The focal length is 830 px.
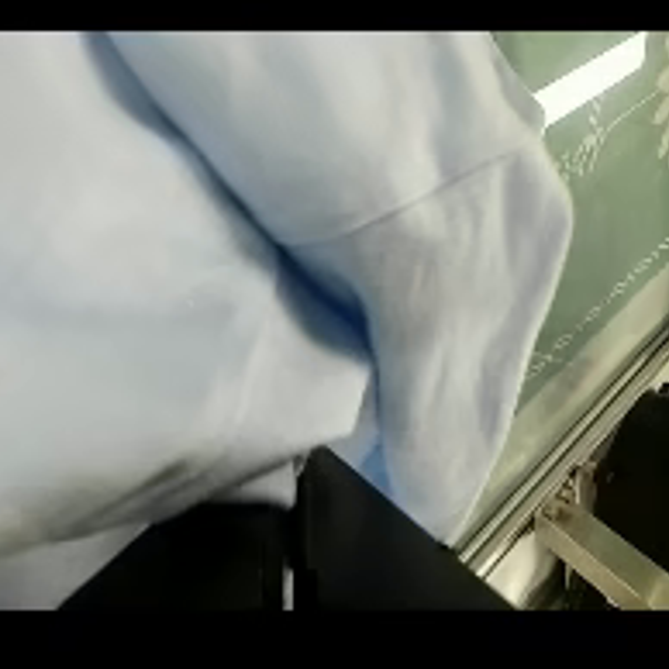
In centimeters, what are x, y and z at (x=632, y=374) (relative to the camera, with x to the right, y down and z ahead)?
(19.8, 2.6, 56.0)

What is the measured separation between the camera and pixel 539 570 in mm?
527

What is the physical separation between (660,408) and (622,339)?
0.058 m

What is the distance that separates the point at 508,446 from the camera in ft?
1.471

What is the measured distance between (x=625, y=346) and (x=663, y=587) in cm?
15.6

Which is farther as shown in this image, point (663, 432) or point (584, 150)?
point (663, 432)

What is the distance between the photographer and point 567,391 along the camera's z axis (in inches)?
19.31

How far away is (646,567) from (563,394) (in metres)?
0.104

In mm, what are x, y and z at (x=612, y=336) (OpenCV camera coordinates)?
(171, 1, 518)

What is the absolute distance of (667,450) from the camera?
523 millimetres

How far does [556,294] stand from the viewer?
17.29 inches

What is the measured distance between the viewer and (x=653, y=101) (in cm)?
46.2

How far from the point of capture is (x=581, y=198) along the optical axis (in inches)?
16.76

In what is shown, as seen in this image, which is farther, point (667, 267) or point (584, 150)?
point (667, 267)

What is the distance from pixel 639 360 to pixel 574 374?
9.7 centimetres

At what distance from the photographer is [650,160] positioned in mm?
480

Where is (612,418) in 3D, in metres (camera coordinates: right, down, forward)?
(0.178, 0.054, 0.540)

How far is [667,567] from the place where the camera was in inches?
19.33

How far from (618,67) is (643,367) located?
228mm

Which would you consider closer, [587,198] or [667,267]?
[587,198]

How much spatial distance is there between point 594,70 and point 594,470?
0.257 meters
